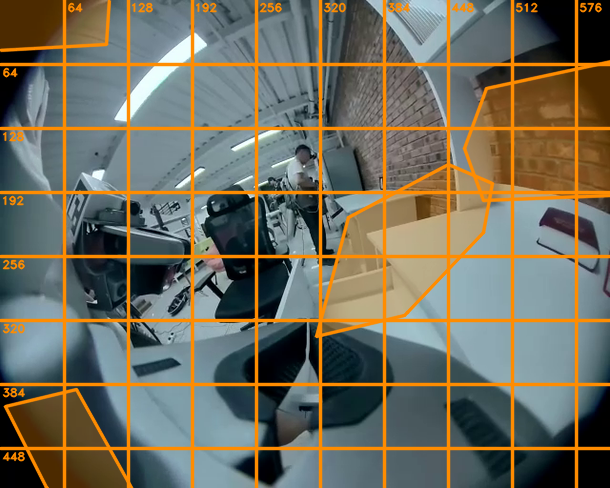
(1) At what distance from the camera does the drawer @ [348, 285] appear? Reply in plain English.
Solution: The distance from the camera to the drawer @ [348, 285] is 47cm.
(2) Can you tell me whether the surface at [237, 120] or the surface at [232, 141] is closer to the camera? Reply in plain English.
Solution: Depth-wise, of the surface at [237, 120] and the surface at [232, 141], the nearer is the surface at [237, 120].
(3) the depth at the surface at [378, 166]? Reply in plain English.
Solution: The camera sees the surface at [378, 166] at a depth of 152cm.
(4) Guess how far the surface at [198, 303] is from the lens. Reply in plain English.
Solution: Measured from the camera, the surface at [198, 303] is 184cm away.
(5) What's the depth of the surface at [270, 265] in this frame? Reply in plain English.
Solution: From the viewpoint of this photo, the surface at [270, 265] is 118cm away.
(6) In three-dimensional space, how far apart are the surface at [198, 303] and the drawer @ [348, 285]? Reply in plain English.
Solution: The distance separating the surface at [198, 303] and the drawer @ [348, 285] is roughly 240cm.
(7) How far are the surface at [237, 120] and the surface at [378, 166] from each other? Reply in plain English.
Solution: Going straight from the surface at [237, 120] to the surface at [378, 166] covers 291cm.
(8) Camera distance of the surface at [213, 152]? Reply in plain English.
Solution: Along the camera's viewing axis, the surface at [213, 152] is 287cm out.
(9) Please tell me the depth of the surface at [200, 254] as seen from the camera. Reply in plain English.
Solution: Seen from the camera, the surface at [200, 254] lies at a depth of 320cm.
